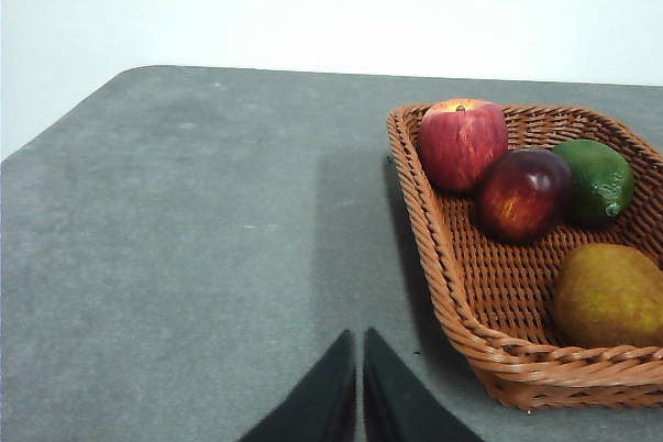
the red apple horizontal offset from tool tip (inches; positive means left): -2.9
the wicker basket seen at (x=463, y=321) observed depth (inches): 8.2
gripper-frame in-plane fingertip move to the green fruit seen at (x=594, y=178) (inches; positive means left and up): [-6.3, -0.8]
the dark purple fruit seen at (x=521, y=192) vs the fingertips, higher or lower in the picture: higher
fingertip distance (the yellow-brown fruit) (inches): 6.7
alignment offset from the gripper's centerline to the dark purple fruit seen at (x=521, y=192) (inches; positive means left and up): [-4.0, -0.9]
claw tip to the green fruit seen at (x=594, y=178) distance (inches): 11.0
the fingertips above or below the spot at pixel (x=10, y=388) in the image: above
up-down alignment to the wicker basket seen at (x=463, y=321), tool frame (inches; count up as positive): -1.6
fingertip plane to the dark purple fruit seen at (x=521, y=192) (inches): 8.0
